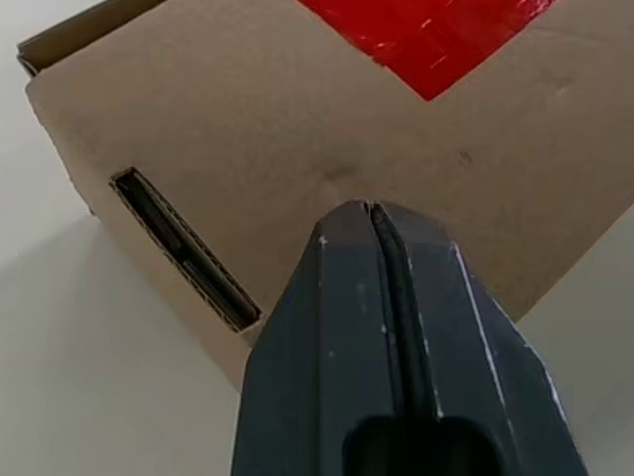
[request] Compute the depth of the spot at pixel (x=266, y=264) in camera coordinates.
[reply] It's roughly 101 mm from the lens.
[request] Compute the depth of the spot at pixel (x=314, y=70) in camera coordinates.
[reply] It's roughly 117 mm from the lens.
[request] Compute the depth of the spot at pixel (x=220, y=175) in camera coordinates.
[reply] It's roughly 107 mm from the lens.
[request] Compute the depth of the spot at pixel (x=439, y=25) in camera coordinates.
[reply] It's roughly 124 mm from the lens.
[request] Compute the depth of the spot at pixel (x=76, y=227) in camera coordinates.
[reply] It's roughly 161 mm from the lens.
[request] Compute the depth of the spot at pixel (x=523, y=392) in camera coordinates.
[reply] It's roughly 61 mm from the lens.
